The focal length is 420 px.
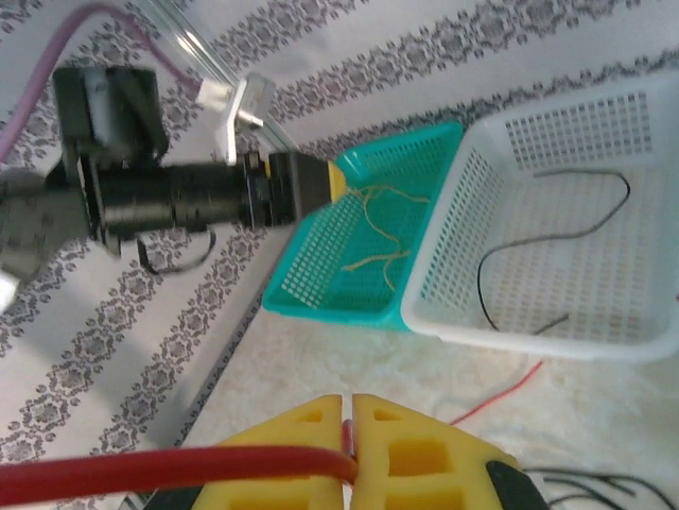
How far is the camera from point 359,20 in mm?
617

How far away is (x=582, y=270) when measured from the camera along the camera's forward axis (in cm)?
48.5

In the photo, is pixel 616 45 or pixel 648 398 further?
pixel 616 45

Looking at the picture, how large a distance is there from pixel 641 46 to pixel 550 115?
115 mm

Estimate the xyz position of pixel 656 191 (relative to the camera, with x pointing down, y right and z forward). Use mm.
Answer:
(-80, 373, 486)

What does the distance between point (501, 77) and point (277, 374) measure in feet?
1.884

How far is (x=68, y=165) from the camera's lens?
283 millimetres

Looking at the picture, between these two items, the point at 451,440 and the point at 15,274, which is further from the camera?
the point at 15,274

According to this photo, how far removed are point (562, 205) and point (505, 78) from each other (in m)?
0.200

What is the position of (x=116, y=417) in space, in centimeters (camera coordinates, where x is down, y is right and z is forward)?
(27.7, -39.3, 72.7)

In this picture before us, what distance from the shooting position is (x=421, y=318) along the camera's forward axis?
1.546 ft

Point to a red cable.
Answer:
(160, 472)

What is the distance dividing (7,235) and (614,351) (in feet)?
1.451

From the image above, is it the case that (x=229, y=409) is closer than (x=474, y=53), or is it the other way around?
(x=474, y=53)

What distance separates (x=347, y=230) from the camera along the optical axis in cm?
77.3

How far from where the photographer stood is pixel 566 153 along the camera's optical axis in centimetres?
56.8

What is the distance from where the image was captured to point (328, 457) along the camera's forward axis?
0.208ft

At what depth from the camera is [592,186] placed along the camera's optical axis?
54.3 centimetres
